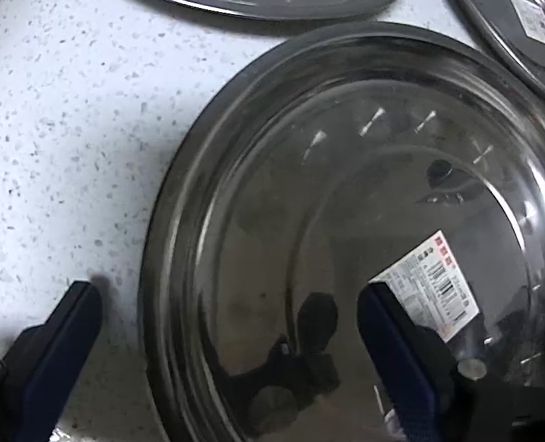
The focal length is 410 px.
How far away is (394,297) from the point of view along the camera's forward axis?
0.107m

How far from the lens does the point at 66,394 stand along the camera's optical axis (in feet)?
0.281

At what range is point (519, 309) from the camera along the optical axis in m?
0.162

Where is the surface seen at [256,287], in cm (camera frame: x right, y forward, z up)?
(-0.5, 13.5, -2.2)

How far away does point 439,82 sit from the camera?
0.548 feet

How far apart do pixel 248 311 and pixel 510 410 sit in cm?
8.7

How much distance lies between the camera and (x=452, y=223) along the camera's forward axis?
0.161m

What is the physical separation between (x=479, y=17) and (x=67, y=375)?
0.793ft

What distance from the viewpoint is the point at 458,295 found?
15.5cm

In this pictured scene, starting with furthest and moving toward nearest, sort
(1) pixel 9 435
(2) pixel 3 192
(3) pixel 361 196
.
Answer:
(3) pixel 361 196 > (2) pixel 3 192 > (1) pixel 9 435

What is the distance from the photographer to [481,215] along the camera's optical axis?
0.547ft

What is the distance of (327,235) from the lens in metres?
0.145

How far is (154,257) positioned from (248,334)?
0.041 m

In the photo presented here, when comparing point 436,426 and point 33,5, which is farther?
point 33,5

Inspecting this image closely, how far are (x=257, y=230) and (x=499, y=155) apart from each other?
127 mm

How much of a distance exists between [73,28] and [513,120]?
0.673ft

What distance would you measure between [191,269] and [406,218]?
0.279 feet

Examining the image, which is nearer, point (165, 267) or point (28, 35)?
point (165, 267)

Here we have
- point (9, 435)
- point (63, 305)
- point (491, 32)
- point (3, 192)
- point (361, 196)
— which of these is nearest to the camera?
point (9, 435)

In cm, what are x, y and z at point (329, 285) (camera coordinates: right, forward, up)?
(2.0, 14.2, -2.3)

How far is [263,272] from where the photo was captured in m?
0.137

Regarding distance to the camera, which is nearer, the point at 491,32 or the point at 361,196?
the point at 361,196

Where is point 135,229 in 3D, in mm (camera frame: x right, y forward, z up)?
(-44, 130, -3)
